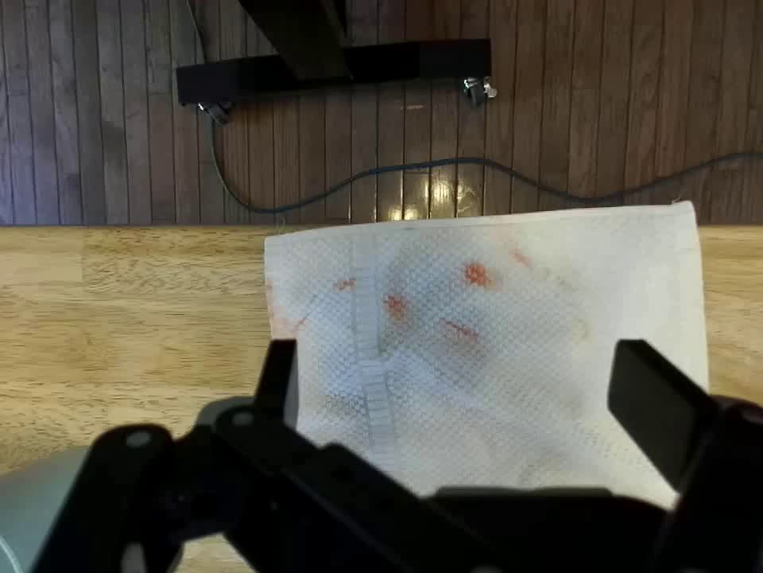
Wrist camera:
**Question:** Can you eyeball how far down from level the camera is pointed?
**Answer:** 84°

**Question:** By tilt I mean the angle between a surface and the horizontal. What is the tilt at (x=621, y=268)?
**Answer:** 2°

